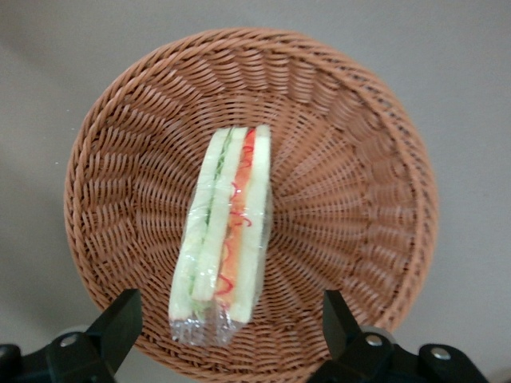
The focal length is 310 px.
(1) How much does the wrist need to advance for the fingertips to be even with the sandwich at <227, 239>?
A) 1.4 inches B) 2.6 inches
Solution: A)
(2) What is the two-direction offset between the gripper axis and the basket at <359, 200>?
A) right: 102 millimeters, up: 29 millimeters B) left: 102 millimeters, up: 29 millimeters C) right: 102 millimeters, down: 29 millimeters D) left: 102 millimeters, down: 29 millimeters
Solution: A)
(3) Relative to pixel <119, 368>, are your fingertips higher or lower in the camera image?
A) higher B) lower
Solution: A)
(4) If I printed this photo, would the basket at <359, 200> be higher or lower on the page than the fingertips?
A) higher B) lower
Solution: A)
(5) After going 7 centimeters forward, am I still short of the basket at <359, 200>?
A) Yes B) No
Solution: A)
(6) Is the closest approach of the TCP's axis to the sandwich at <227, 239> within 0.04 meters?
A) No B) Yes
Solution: B)
